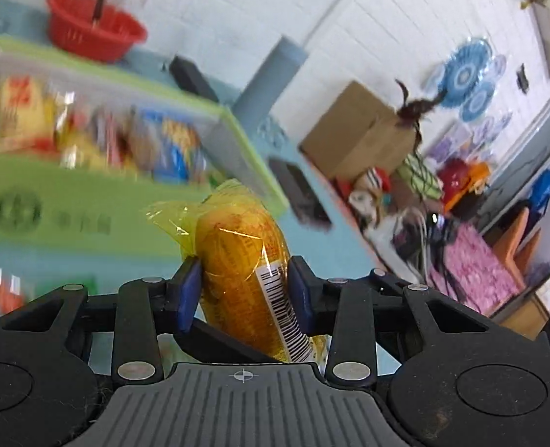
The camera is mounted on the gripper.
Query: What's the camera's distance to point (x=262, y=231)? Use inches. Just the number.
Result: 5.4
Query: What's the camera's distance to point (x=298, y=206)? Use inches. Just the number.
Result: 22.2
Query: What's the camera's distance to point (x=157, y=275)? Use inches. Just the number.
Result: 12.1
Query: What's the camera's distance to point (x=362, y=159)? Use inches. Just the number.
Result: 38.8
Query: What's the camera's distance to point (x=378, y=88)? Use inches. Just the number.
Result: 40.4
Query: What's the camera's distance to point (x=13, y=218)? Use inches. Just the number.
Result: 8.0
